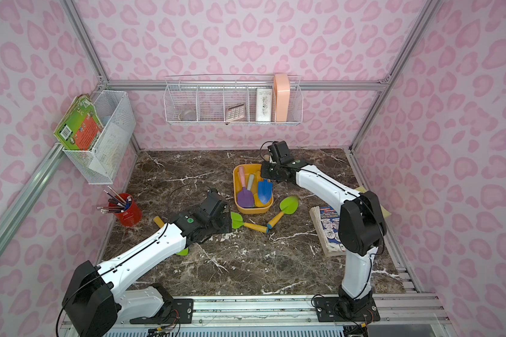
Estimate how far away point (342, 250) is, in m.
0.848
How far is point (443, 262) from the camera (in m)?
0.759
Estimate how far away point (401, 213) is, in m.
0.948
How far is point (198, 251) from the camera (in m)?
0.884
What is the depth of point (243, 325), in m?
0.725
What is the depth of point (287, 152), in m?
0.748
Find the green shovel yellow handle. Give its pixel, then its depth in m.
(288, 205), 1.013 m
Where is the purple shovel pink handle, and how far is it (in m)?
(245, 198), 1.016 m
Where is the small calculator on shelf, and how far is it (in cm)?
(237, 111), 96.0 cm
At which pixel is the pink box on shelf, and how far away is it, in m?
(282, 87), 0.828 m
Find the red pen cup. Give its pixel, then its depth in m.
(128, 213), 0.885 m
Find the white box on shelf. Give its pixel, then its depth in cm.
(264, 96), 93.6 cm
